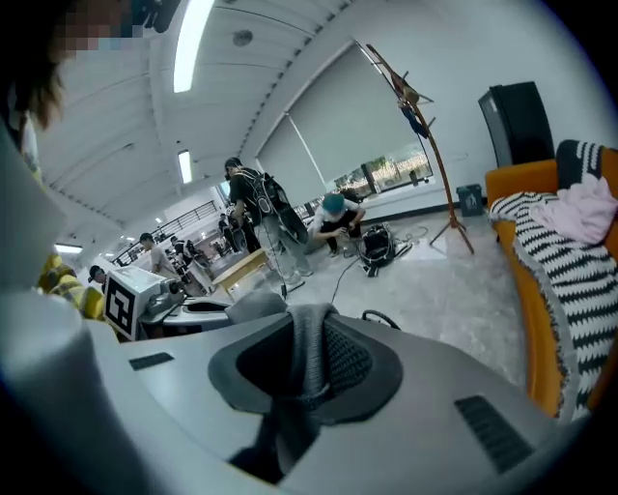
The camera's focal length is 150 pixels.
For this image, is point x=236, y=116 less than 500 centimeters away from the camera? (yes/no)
yes
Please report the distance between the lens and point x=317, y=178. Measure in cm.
275 centimeters
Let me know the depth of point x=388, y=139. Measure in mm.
1567 millimeters
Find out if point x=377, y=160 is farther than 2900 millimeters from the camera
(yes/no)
no
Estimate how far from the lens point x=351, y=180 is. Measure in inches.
92 inches
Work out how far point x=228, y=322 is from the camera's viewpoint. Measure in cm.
14 centimeters
